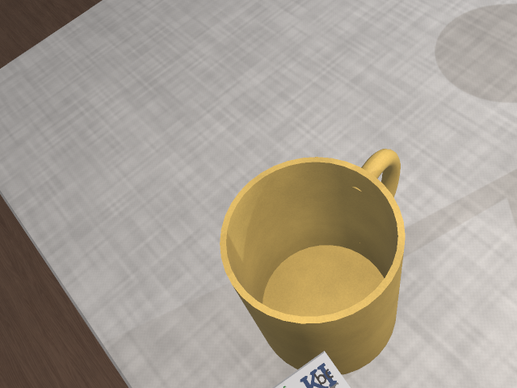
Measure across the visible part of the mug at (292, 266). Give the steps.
Actual size ≈ 7.7 cm
Edge pixels: (225, 271), (402, 259)
Size in the image = √((402 − 225)² + (271 − 259)²) = 177 px
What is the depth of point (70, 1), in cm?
211.8
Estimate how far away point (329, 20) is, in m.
0.446
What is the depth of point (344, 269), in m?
0.323
